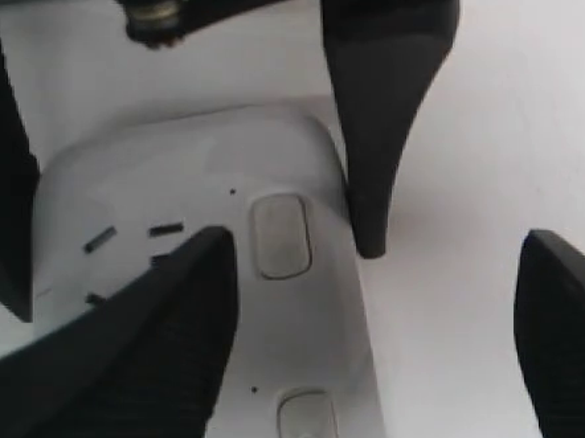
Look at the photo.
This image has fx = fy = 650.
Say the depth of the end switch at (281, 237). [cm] Roughly 15 cm
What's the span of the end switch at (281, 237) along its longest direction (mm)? Roughly 19 mm
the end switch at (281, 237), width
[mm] Roughly 13 mm
